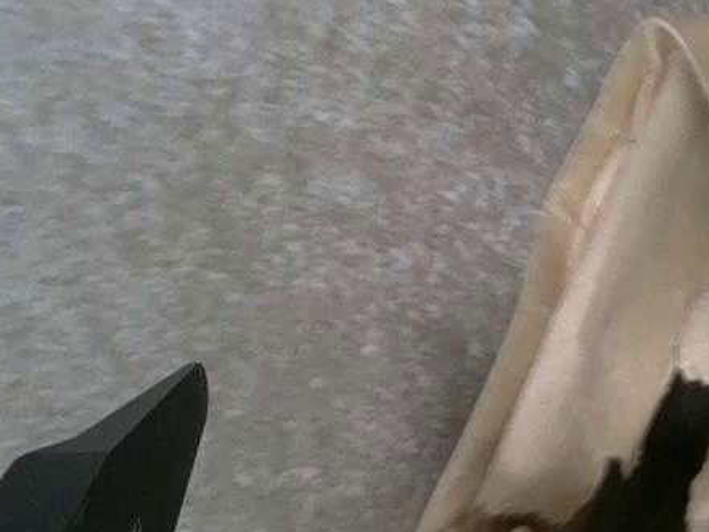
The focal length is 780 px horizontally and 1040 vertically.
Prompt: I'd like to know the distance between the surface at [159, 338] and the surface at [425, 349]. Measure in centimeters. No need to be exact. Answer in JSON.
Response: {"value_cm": 7}

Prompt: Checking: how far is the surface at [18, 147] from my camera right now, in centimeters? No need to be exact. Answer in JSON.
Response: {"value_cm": 23}

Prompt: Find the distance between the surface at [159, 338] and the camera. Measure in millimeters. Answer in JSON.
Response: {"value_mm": 217}

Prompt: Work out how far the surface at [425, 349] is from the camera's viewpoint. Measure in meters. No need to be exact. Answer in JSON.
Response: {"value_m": 0.20}

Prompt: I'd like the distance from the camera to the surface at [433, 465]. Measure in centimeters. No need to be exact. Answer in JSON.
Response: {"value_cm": 20}

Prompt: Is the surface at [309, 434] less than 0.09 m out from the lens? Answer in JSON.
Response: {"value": false}

